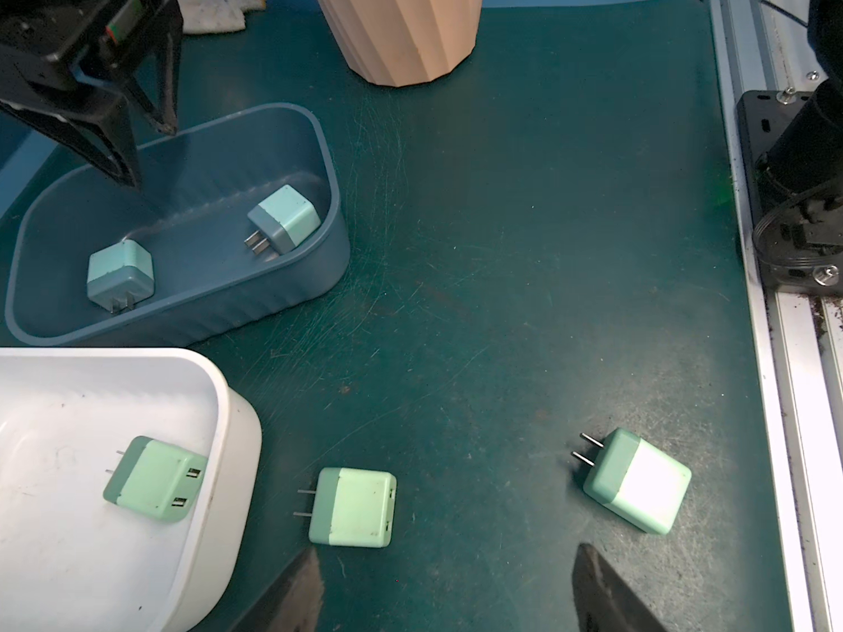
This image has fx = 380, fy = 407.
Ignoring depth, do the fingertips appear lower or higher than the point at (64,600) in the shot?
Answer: Higher.
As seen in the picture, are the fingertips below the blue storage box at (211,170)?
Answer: Yes.
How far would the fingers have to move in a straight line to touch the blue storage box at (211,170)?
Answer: Around 37.1 centimetres.
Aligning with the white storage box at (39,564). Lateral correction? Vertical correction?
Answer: Left 26.8 centimetres, then down 15.0 centimetres.
